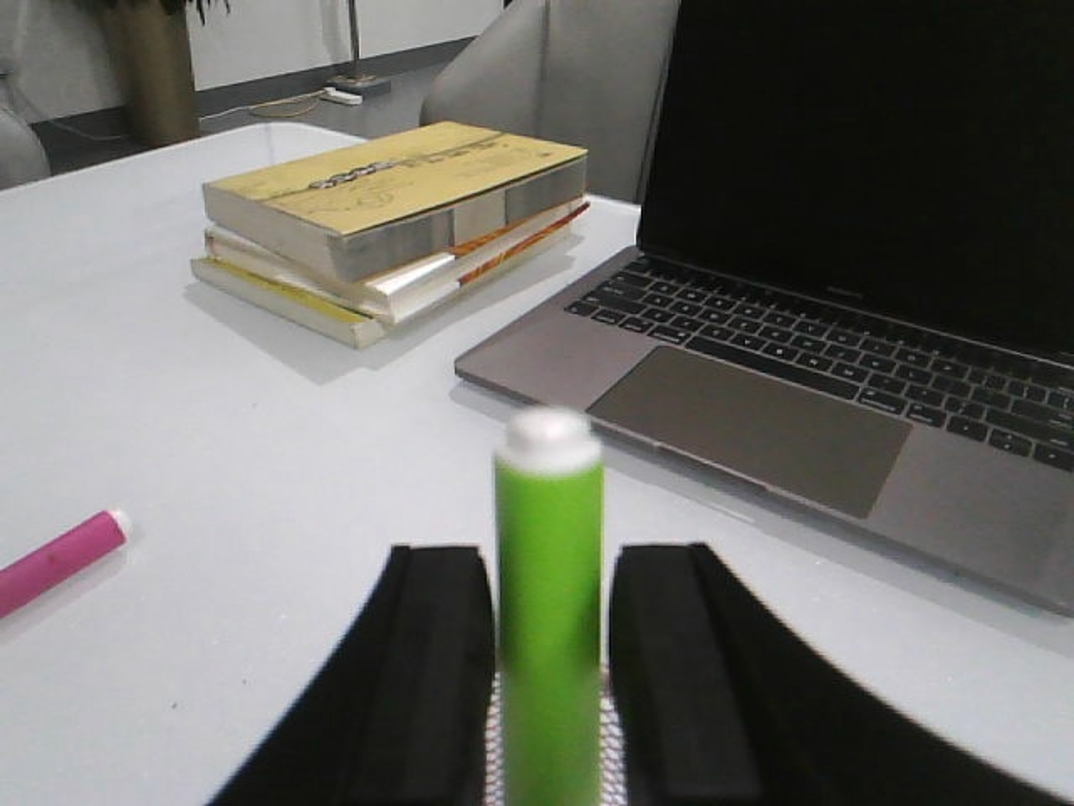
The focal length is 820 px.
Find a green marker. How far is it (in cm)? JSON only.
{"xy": [549, 471], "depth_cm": 10.5}
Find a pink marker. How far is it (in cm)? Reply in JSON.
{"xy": [64, 554], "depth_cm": 31.4}
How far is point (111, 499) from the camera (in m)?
0.362
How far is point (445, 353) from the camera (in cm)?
47.6
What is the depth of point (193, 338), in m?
0.484
